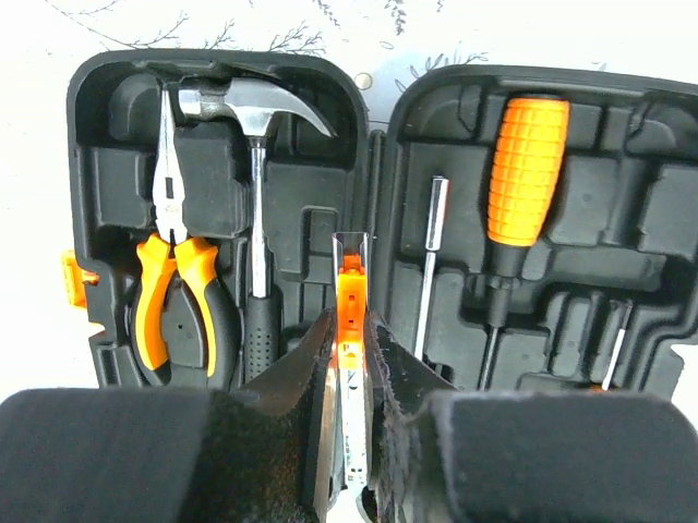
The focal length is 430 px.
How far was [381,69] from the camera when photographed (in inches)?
7.91

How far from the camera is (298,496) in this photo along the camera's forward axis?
2.61 inches

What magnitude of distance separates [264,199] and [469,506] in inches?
7.27

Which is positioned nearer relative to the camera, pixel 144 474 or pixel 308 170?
pixel 144 474

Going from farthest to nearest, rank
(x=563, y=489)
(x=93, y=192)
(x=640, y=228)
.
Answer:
(x=93, y=192)
(x=640, y=228)
(x=563, y=489)

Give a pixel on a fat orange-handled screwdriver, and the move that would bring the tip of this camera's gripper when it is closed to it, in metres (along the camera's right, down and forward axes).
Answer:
[526,173], offset (0.073, -0.057, 0.027)

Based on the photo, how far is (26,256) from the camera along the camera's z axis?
0.26m

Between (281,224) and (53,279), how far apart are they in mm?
168

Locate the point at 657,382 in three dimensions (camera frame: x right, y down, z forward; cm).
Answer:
(14.0, 5.4, 19.4)

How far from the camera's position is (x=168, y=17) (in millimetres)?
208

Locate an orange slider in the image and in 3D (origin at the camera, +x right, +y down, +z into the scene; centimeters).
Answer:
[350,286], at (-0.1, 0.6, 13.6)

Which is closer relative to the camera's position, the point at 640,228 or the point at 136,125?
the point at 640,228

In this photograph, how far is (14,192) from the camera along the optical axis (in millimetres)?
250

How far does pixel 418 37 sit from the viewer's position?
0.638ft

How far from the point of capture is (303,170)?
0.20 metres

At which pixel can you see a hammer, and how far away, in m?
(257, 114), 0.191 m

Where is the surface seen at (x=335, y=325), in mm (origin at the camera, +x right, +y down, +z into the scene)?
(-6, 19, 136)

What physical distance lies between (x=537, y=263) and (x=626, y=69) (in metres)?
0.09

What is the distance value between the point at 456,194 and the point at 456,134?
2.8 centimetres

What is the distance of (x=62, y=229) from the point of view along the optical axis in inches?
9.98
